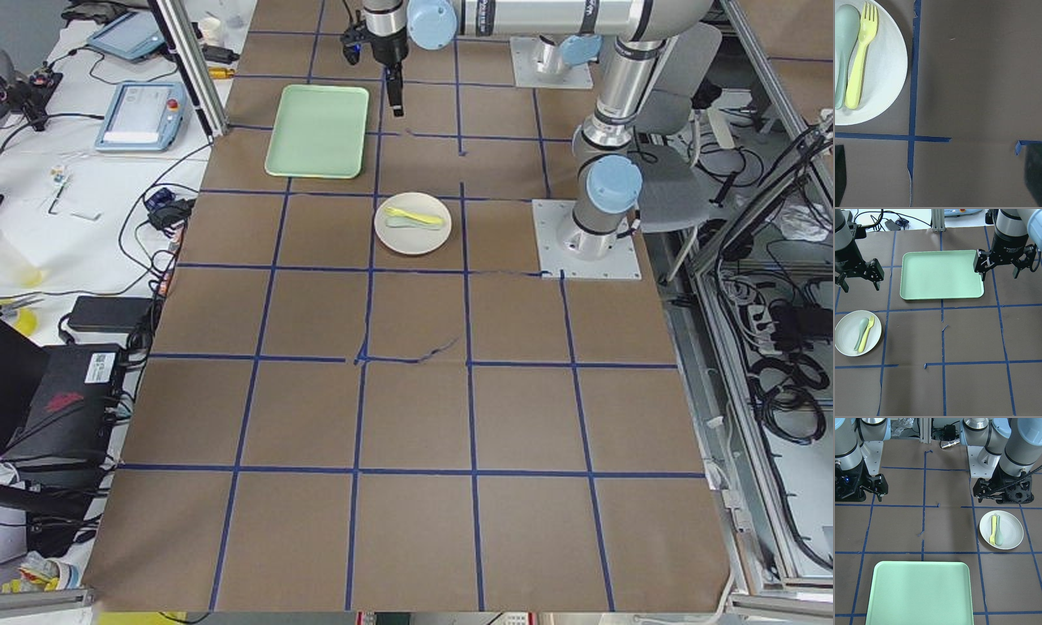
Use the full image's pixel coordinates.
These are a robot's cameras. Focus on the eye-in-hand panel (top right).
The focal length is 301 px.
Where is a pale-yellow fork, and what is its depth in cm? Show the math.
Pixel: (860, 63)
Edges: (852, 109), (872, 5)
Apparent size = √((872 - 852)² + (109 - 5)²) = 106 px
True size ≈ 15.4 cm
Distance = focal length · true size / apparent size = 301 · 15.4 / 106 = 43.7 cm
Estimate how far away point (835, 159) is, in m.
0.128
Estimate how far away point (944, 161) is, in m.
0.490
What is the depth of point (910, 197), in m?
0.519
